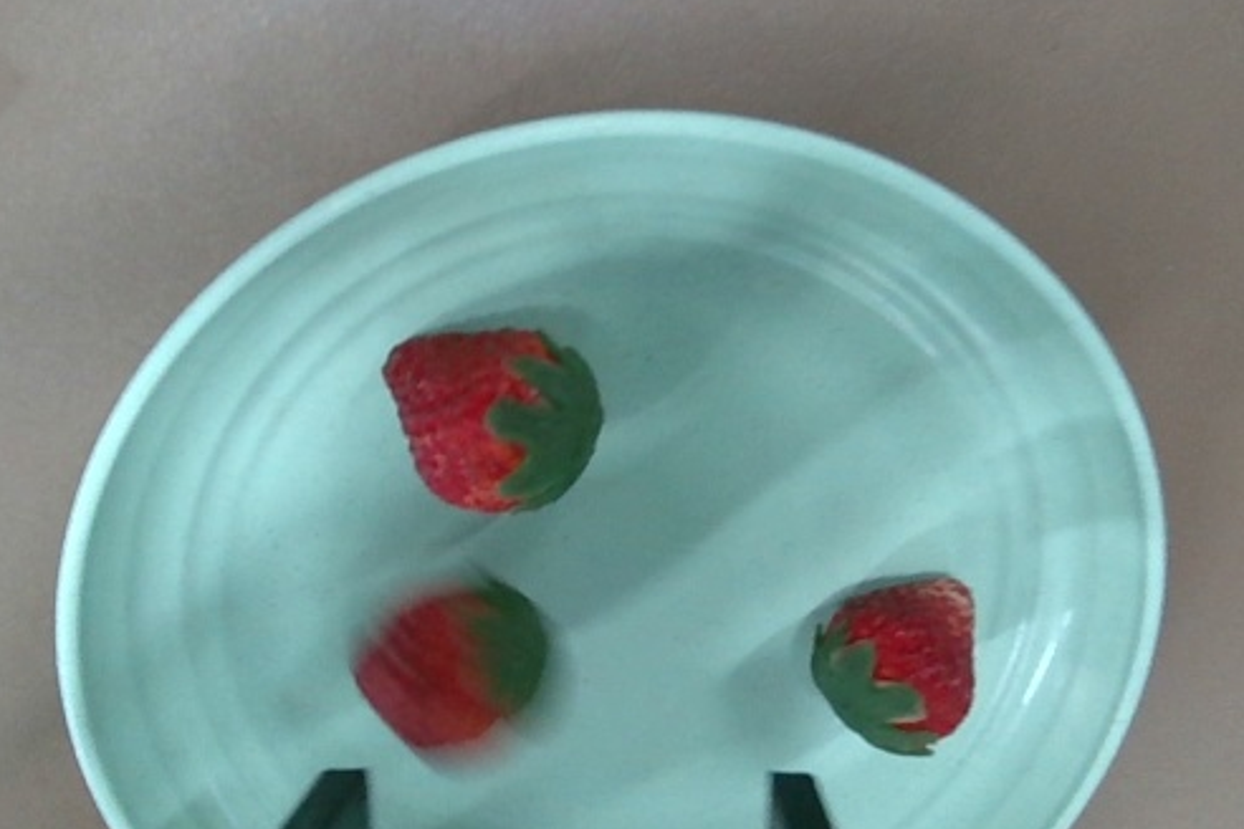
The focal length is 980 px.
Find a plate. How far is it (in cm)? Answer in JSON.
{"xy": [1027, 357], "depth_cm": 17.0}
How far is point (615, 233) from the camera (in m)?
0.164
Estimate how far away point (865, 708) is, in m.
0.183
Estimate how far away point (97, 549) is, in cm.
15.5
